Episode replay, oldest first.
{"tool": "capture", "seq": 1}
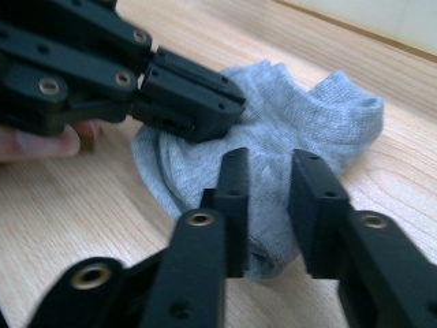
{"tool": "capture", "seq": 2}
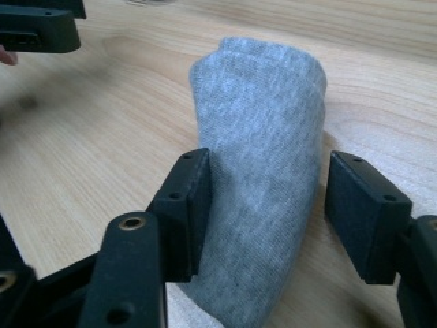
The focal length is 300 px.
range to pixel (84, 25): 30.0 cm
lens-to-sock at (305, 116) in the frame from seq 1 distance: 9.9 cm
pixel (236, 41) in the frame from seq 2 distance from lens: 9.5 cm
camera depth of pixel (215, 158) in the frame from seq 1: 10.5 cm
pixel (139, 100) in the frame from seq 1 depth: 10.6 cm
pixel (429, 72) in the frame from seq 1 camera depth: 14.8 cm
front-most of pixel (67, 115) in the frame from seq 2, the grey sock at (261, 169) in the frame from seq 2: the grey sock at (261, 169) in the frame from seq 2
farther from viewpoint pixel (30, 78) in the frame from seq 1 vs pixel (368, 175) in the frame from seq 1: pixel (368, 175) in the frame from seq 1
